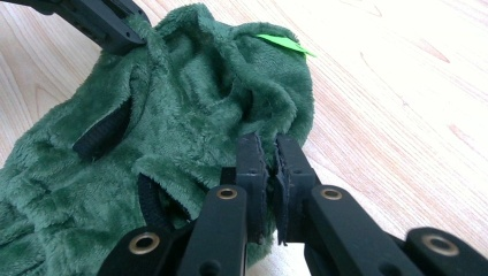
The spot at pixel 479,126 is 0 centimetres above the work surface.
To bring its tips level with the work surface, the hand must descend 7 centimetres.
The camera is 18 centimetres above the work surface.
